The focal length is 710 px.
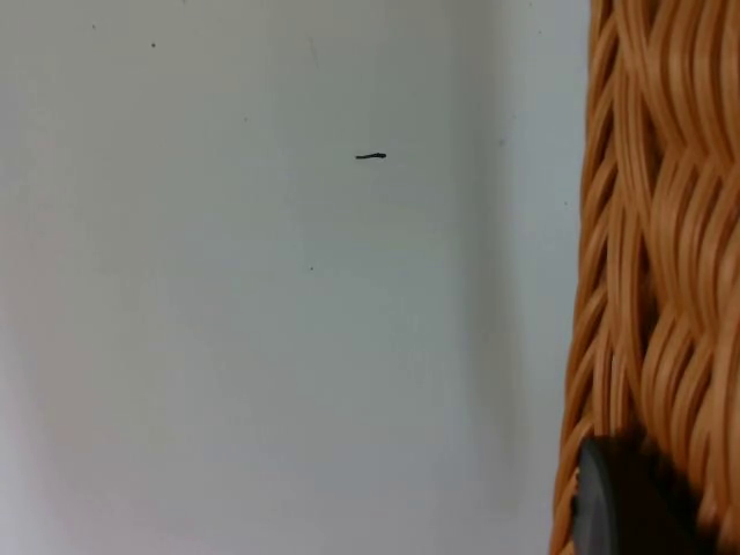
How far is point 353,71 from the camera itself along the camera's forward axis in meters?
0.31

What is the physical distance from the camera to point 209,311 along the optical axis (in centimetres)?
29.9

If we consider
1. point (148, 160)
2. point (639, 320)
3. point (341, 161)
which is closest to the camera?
point (639, 320)

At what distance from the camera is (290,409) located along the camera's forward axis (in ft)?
1.03

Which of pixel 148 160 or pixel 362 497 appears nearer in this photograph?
pixel 148 160

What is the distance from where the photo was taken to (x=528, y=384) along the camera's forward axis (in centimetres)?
36.1

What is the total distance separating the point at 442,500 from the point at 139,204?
0.646 feet

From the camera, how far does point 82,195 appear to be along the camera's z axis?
277 mm

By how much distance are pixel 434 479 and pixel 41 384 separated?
0.592 feet

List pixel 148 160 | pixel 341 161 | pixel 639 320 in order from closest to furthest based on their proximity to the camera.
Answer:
pixel 639 320
pixel 148 160
pixel 341 161

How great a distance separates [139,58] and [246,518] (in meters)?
0.20

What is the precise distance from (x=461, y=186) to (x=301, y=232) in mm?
82

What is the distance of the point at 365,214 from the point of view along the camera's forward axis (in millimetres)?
321

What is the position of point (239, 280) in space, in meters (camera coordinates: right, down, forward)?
(-0.057, -0.005, 0.302)

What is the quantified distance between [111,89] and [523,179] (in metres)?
0.19

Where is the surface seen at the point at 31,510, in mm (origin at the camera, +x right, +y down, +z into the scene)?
(-134, 86, 280)

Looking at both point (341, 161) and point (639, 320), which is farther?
point (341, 161)

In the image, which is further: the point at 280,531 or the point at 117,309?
the point at 280,531

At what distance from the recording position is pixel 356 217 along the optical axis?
319 mm

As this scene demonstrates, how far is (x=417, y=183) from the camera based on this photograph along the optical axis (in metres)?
0.33

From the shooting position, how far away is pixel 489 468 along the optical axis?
14.01 inches

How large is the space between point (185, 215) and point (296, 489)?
0.13 meters

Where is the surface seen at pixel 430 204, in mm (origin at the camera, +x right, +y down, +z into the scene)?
(26, -41, 332)
